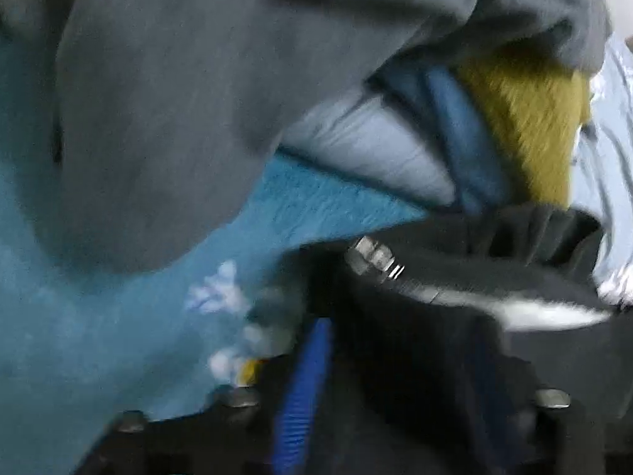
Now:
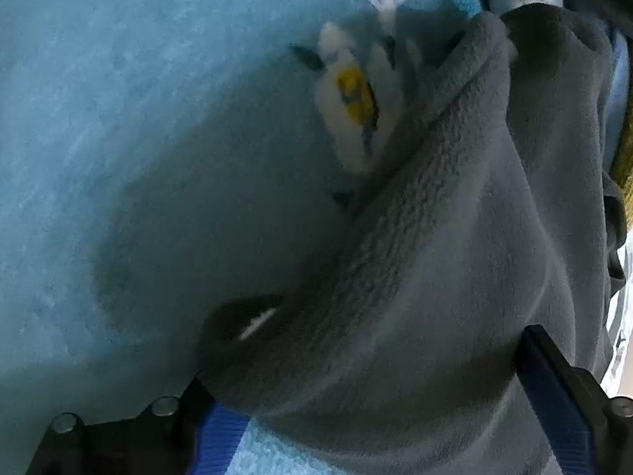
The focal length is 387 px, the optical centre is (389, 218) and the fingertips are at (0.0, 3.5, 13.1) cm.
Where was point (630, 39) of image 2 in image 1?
[451, 68]
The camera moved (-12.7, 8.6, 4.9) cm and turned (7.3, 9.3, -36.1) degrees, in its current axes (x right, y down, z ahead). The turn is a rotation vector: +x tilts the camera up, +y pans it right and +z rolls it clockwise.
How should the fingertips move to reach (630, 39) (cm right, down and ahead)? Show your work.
In image 1: (451, 68)
Lens distortion: too large to triangulate
Depth ~ 20.3 cm
Right of the camera ~ 16.3 cm
Down from the camera ~ -12.0 cm
Offset = (right, down, depth) - fingertips = (16.3, -12.0, 20.3) - (0.0, 3.5, 13.1) = (16.3, -15.5, 7.2) cm
Is that point where the fingertips would close? no
